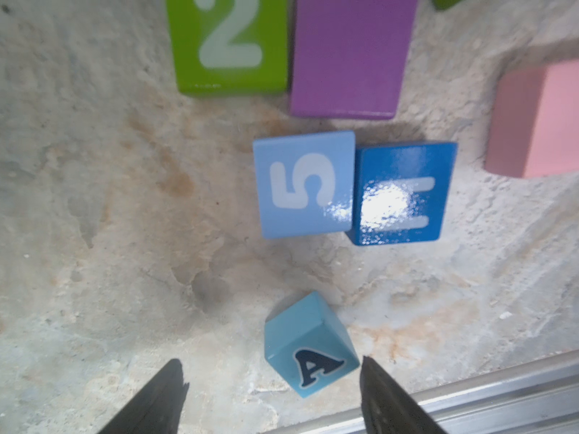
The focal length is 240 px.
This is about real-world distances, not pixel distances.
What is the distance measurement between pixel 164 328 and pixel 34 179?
0.236 ft

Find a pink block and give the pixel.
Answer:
[568, 116]

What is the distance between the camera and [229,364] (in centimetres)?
11.2

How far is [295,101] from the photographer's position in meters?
0.066

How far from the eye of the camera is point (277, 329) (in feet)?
0.317

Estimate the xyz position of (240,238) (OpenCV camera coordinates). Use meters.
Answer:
(-0.019, 0.008, 0.093)

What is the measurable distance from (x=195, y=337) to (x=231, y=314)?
0.068ft

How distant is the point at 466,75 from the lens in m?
0.082

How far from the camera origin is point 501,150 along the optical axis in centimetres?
8.5

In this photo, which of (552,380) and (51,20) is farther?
(552,380)

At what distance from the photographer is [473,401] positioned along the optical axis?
130 mm

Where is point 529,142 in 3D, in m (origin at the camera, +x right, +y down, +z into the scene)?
(0.069, -0.020, 0.077)

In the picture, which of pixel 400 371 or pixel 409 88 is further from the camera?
pixel 400 371

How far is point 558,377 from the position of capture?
12.9cm

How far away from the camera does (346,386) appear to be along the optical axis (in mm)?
123

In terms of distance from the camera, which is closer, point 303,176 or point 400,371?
point 303,176

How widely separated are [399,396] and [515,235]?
78mm
